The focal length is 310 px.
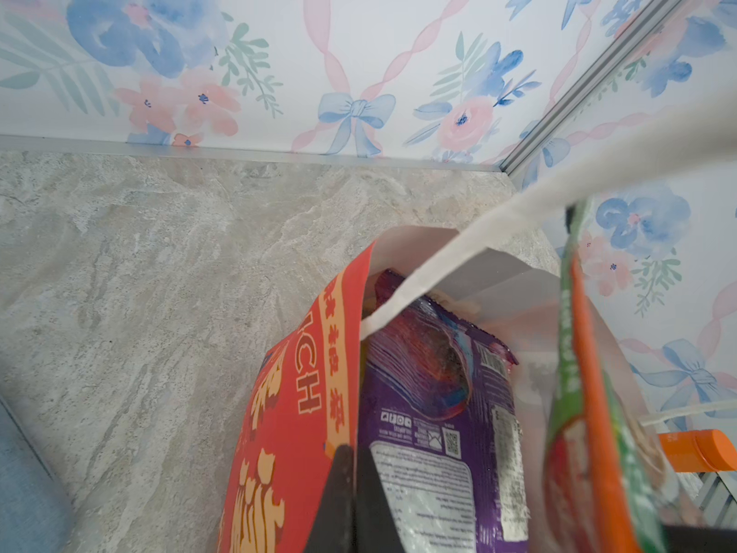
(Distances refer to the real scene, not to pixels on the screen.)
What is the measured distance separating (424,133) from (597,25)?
13.67 inches

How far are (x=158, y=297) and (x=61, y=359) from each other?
9.2 cm

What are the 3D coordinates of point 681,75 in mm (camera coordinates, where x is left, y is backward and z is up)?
(-567, -591, 341)

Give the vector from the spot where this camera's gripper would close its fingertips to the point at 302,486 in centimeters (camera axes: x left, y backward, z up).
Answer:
(1.8, -1.0, -1.4)

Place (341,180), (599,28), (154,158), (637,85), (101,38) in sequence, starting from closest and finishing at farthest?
(101,38), (154,158), (341,180), (599,28), (637,85)

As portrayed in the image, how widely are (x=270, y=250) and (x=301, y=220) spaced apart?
0.072 meters

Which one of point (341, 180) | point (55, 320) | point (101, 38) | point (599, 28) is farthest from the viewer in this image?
point (599, 28)

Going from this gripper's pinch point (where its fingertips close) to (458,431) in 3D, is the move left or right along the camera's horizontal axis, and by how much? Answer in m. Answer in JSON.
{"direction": "right", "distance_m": 0.049}

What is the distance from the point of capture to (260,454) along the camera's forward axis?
0.145 m

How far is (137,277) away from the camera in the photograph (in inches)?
12.96

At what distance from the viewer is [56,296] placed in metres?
0.290

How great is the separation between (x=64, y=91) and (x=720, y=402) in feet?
3.649

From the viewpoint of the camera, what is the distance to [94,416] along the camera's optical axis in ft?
0.860

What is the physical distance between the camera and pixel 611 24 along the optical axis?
60.6cm

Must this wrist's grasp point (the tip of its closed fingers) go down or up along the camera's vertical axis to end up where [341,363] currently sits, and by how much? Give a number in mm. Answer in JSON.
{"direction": "up", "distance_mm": 27}

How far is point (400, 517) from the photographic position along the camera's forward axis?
0.121 meters

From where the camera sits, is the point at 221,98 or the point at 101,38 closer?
the point at 101,38

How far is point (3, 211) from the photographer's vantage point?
0.303 meters

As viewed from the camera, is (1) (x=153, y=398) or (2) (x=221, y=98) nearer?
(1) (x=153, y=398)

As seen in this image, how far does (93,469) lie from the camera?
0.808ft

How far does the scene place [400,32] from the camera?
458 mm

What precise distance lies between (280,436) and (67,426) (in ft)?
0.850

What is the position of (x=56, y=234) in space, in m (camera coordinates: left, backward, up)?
(0.329, -0.314, 0.041)

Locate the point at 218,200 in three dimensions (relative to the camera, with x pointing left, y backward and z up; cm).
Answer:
(20.6, -41.7, 9.7)

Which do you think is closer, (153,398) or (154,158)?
(153,398)

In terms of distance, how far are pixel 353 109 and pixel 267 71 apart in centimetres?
15.5

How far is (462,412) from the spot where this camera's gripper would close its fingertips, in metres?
0.091
